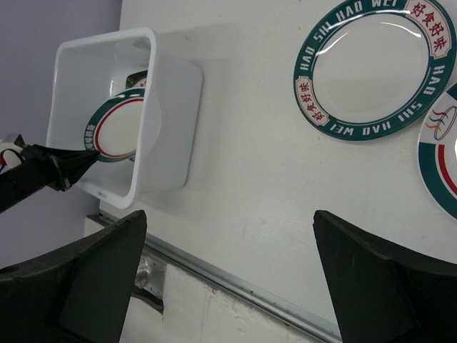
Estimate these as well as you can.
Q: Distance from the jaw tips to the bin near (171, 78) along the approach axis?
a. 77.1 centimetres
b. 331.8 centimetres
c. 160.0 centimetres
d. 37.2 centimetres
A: d.
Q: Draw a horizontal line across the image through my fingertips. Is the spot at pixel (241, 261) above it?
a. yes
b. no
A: b.
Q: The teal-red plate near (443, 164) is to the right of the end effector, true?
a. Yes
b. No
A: a.
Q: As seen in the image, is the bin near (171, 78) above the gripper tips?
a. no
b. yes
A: b.
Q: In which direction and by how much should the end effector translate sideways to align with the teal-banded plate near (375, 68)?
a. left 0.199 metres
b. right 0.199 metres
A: b.
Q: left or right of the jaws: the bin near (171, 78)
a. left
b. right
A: a.
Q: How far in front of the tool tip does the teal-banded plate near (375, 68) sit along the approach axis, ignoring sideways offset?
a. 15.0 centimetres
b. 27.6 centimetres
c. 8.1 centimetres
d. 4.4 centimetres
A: b.
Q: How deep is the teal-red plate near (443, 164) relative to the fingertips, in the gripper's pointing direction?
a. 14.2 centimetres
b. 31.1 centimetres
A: a.
